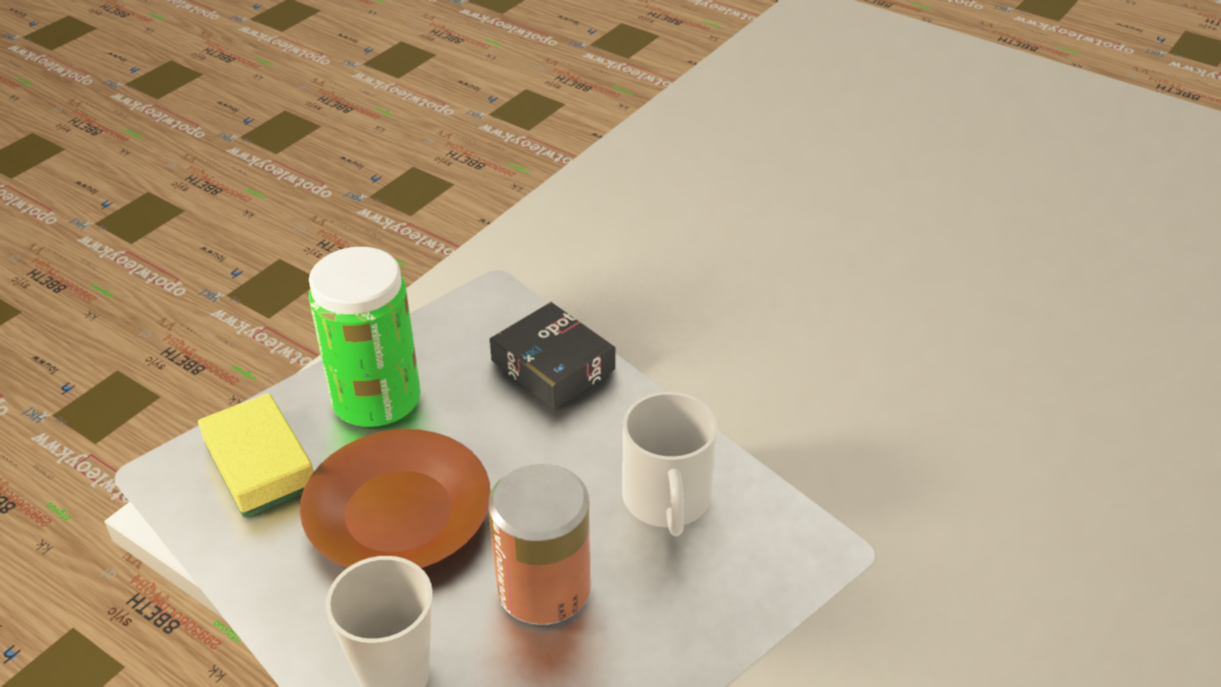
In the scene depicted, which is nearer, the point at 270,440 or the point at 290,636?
the point at 290,636

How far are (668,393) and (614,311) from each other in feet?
0.727

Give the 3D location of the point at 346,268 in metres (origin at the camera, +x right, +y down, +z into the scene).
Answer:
(-0.222, -0.063, 1.064)

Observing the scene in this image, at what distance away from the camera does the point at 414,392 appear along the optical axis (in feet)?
3.725

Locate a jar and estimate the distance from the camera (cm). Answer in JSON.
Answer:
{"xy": [364, 336], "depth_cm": 105.5}

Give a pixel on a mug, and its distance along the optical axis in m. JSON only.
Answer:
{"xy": [664, 477], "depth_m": 1.007}

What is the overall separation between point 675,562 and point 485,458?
0.198 meters

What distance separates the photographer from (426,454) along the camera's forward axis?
1.092 m

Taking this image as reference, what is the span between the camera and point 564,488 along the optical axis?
3.065ft

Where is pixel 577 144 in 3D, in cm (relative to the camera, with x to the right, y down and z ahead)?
(-7.4, -44.5, 283.2)

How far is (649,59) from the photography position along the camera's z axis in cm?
311.1

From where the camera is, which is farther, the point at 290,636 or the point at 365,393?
the point at 365,393

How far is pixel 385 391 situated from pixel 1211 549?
70.1 centimetres

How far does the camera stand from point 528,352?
1.162 metres

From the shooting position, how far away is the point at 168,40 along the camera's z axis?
10.440 ft

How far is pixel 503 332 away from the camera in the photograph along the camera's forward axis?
1183 mm

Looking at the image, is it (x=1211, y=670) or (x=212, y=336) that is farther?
(x=212, y=336)

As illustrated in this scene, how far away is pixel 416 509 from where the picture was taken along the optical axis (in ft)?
3.469

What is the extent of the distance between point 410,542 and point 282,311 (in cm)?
146.9
